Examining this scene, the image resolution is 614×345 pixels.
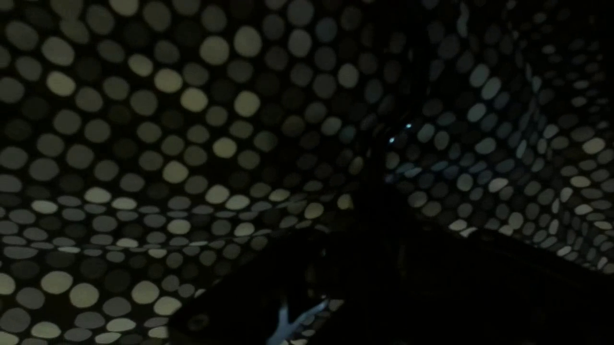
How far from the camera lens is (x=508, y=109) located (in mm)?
148

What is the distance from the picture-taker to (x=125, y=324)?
175 millimetres

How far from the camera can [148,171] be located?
129 mm

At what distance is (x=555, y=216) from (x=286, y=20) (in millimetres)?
165

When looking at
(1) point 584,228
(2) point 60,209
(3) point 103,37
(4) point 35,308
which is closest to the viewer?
(3) point 103,37

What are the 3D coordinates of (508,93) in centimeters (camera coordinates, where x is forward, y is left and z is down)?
(14.5, -8.1, -3.3)

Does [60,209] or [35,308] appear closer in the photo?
[60,209]

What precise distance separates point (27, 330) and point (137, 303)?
0.054m

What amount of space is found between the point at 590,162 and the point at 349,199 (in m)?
0.115

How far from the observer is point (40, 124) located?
0.382 feet

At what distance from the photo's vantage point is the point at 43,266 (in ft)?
0.504

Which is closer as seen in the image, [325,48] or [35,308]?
[325,48]

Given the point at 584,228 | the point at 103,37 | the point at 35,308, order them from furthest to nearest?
the point at 584,228, the point at 35,308, the point at 103,37

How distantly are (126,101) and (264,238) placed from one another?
78mm

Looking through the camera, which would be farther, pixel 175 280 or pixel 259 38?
pixel 175 280

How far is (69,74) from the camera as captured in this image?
111mm

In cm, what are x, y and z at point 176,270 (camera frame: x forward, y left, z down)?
(16.5, 6.3, 4.6)

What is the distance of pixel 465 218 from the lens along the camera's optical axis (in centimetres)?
17.0

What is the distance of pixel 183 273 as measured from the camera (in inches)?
6.54

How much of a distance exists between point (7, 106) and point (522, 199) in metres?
0.211

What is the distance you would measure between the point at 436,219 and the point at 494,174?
0.033 meters

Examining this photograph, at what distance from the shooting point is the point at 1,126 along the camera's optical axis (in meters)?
0.114

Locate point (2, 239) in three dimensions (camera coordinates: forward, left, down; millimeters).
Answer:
(140, 122, 26)
